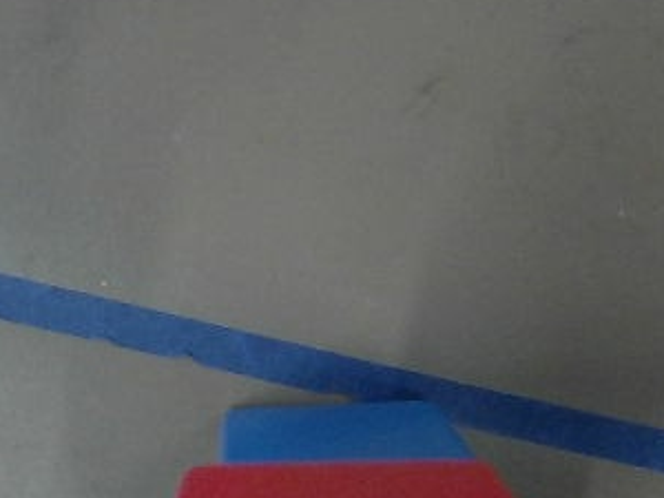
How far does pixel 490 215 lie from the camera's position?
22.8cm

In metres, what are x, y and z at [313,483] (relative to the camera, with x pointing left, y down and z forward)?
(0.003, 0.035, 0.153)

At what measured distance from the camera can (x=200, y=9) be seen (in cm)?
21.7

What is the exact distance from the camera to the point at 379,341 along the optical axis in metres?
0.229

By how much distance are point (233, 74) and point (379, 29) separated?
0.107 feet

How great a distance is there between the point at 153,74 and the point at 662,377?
0.435 ft

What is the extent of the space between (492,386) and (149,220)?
86 mm

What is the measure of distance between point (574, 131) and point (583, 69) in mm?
13

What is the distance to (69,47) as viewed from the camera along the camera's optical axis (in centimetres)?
21.6

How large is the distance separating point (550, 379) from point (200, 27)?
0.361 ft

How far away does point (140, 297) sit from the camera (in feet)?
0.733

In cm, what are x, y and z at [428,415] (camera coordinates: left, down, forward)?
(-2.1, 3.6, 22.1)

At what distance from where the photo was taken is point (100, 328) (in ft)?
0.733

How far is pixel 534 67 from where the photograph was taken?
0.738 feet

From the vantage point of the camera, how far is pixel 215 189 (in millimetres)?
222

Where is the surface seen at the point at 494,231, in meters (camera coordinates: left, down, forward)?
(-0.036, -0.004, 0.229)

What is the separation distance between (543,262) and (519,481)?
5.1 centimetres

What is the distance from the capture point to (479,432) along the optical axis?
234mm
